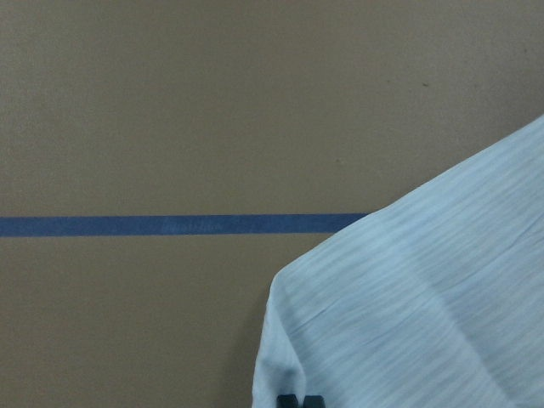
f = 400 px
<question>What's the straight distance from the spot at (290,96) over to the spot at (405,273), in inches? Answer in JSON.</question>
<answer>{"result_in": 4.4}</answer>
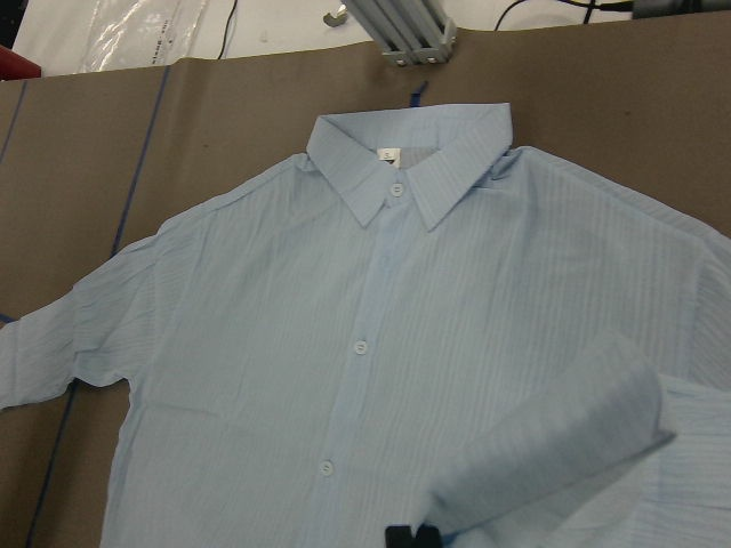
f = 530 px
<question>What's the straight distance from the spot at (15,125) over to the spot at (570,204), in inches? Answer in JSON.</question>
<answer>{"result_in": 37.2}</answer>
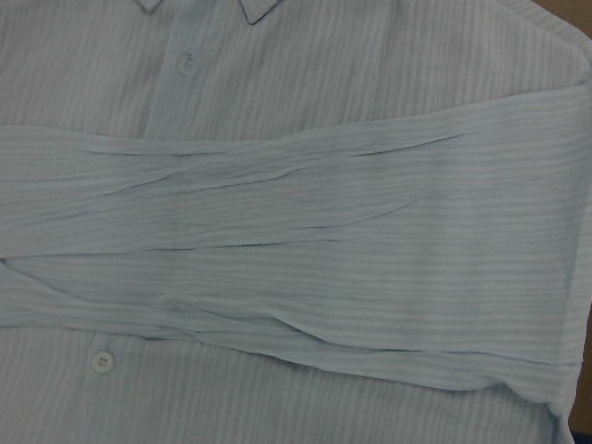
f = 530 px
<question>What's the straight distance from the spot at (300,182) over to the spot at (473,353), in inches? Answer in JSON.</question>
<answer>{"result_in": 5.5}</answer>
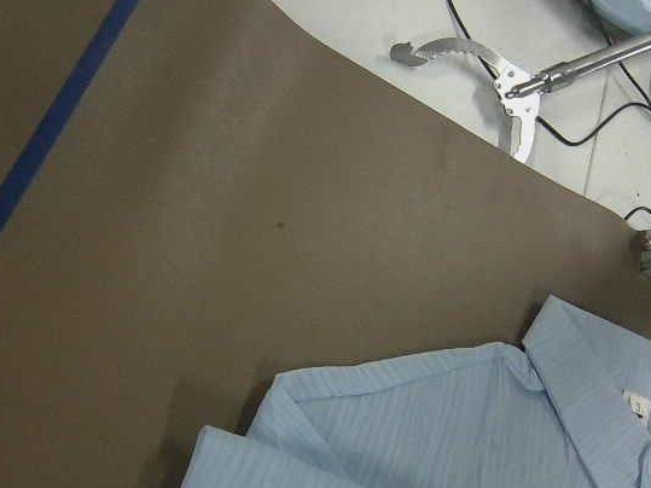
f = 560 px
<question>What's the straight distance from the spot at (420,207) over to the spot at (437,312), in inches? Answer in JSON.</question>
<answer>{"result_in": 2.5}</answer>
